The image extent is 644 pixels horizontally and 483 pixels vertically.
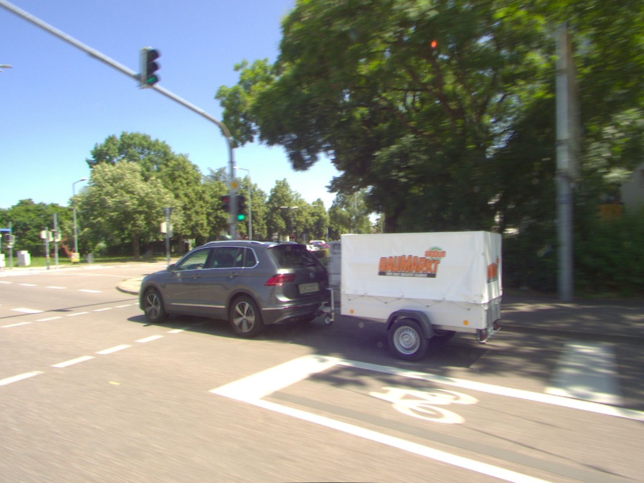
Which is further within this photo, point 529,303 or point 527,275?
point 527,275

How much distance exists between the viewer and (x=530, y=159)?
34.7ft

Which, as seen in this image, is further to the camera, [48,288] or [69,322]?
[48,288]

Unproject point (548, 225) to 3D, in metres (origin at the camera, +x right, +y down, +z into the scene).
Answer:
(5.80, -0.40, 10.02)

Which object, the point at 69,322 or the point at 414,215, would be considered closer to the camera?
the point at 69,322

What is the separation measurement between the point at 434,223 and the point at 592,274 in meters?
4.27

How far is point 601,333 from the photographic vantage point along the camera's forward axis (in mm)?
6390

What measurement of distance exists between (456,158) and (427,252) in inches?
294

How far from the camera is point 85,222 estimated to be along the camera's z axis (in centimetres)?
4534

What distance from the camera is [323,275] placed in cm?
686

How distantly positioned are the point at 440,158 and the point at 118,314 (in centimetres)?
958

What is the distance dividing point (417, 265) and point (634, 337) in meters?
3.87

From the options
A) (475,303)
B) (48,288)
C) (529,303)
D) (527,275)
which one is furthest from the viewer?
(48,288)

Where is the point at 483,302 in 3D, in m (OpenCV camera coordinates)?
(2.00, 0.72, 4.84)

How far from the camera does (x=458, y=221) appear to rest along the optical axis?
11.6 metres

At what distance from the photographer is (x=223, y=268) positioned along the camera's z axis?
7.25 metres

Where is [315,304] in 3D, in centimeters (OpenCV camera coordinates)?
(-11, 100, 652)

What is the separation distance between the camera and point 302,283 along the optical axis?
6.41 metres

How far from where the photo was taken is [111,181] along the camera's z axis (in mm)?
47001

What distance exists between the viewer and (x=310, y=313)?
21.3 ft

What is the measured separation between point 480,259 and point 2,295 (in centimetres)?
1624

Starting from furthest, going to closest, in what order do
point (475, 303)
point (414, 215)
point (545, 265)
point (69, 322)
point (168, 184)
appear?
point (168, 184)
point (414, 215)
point (545, 265)
point (69, 322)
point (475, 303)

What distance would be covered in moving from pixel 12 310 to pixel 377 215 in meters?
11.6
